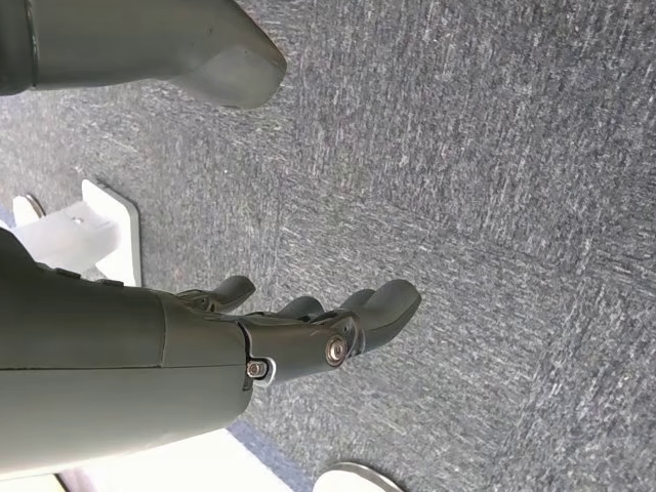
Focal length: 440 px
### What's the depth to point column 78, row 128?
roughly 1.283 metres

### How far would I have to move to get from point column 614, row 262 to point column 78, row 128 in a straight line?
roughly 1.375 metres

### which one closer to camera, point column 192, row 238 or point column 280, row 241?
point column 280, row 241

### Estimate the camera's range to point column 126, row 204.
roughly 1.184 metres

### depth of point column 614, row 262
roughly 0.531 metres

### Calculate the distance from point column 132, row 90 to point column 280, row 241.
roughly 0.561 metres

### Tell me the distance from the viewpoint to point column 132, row 90.
roughly 1.044 metres

### Compute the norm of the vector from point column 288, row 411 to point column 192, row 238.
roughly 0.471 metres

